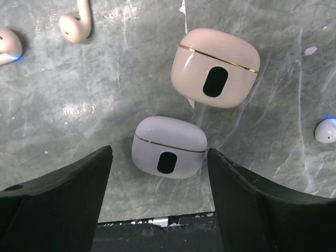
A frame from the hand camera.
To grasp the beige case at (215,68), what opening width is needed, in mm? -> 51 millimetres.
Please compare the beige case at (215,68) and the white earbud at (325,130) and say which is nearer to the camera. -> The beige case.
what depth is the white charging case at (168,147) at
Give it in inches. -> 5.6 inches.
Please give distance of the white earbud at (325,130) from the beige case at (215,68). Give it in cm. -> 10.7 centimetres.
